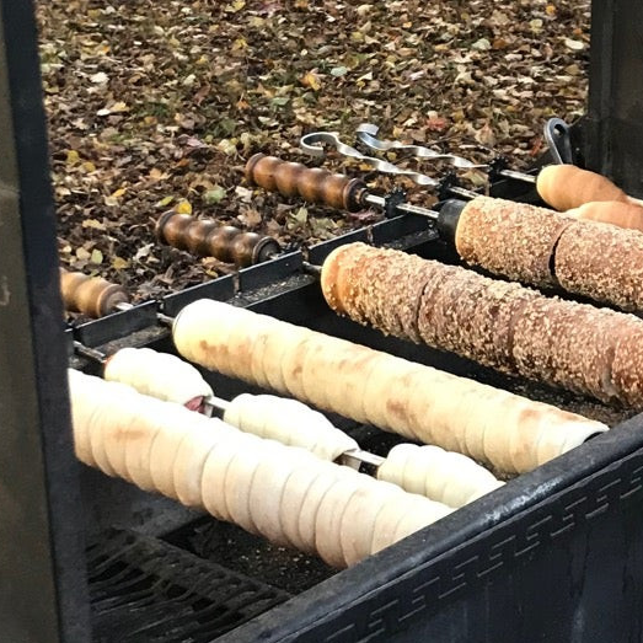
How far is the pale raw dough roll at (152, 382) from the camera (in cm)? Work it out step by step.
Opposite edges: (106, 360), (213, 396)
Physical size ≈ 17.0 cm
Apparent size = sqrt((213 - 106)^2 + (396 - 360)^2) = 113 px
Focal length ≈ 1870 px
Depth = focal length * physical size / apparent size = 1870 * 17.0 / 113 = 281.3 cm
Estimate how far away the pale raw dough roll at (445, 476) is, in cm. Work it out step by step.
Opposite edges: (390, 449), (493, 491)
Physical size ≈ 14.9 cm
Apparent size = sqrt((493 - 390)^2 + (491 - 449)^2) = 111 px
Depth = focal length * physical size / apparent size = 1870 * 14.9 / 111 = 251.0 cm
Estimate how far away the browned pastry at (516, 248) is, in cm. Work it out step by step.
Opposite edges: (454, 231), (555, 250)
Physical size ≈ 19.2 cm
Apparent size = sqrt((555 - 454)^2 + (250 - 231)^2) = 103 px
Depth = focal length * physical size / apparent size = 1870 * 19.2 / 103 = 348.6 cm
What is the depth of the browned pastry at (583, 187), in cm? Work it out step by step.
Opposite edges: (536, 181), (630, 199)
Physical size ≈ 20.0 cm
Apparent size = sqrt((630 - 536)^2 + (199 - 181)^2) = 96 px
Depth = focal length * physical size / apparent size = 1870 * 20.0 / 96 = 389.6 cm
